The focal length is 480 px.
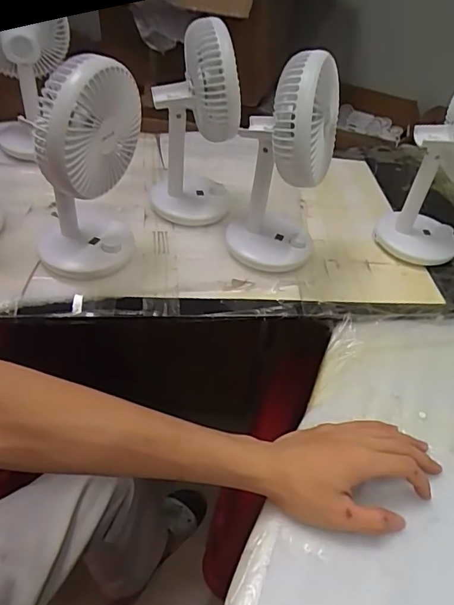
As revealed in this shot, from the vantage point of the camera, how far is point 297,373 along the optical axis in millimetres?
631

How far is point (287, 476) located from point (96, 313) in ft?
0.899

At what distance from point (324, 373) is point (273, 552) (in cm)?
20.2

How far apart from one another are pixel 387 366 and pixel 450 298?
152 millimetres

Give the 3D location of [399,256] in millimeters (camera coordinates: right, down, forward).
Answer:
(236, -63, 652)

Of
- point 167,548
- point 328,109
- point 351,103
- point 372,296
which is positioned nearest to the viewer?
point 328,109

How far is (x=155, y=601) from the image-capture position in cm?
105.3

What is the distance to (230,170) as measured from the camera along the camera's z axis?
86.3 cm

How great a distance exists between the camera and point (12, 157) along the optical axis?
738 millimetres

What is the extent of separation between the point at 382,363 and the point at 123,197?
0.433 m

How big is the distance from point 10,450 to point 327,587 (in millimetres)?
252

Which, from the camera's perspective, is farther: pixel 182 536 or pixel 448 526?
pixel 182 536

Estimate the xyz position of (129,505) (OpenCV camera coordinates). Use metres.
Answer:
(-0.151, 0.313, 0.733)

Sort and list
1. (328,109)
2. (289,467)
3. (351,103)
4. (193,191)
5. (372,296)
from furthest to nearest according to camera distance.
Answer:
1. (351,103)
2. (193,191)
3. (372,296)
4. (328,109)
5. (289,467)

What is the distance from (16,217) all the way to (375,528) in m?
0.538

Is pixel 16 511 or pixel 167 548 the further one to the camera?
pixel 167 548

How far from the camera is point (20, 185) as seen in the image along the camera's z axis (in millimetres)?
690

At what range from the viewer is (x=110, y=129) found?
1.573 feet

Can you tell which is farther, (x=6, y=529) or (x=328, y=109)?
(x=6, y=529)

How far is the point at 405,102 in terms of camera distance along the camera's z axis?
6.438 feet

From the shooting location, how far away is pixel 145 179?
2.420ft

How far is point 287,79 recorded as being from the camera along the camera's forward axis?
46.8 centimetres

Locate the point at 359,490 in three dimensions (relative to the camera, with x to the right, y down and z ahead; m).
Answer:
(0.120, 0.170, 0.431)
